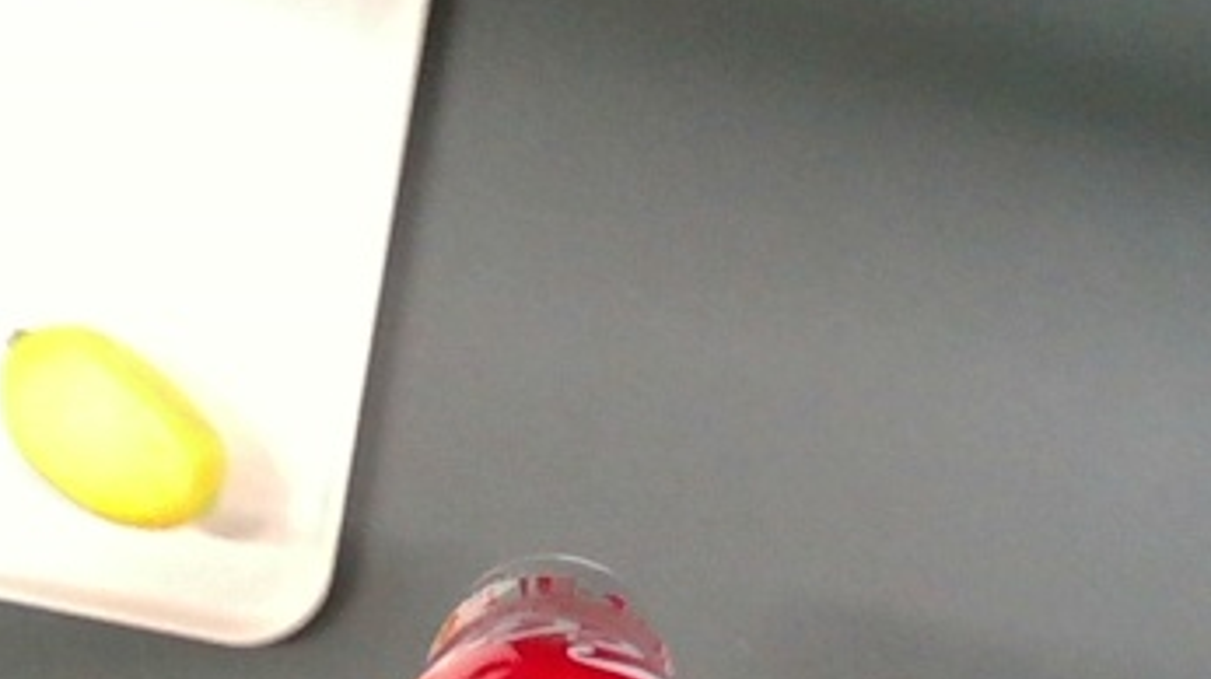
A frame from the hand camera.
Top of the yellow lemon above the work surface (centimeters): 5
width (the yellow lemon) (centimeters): 5
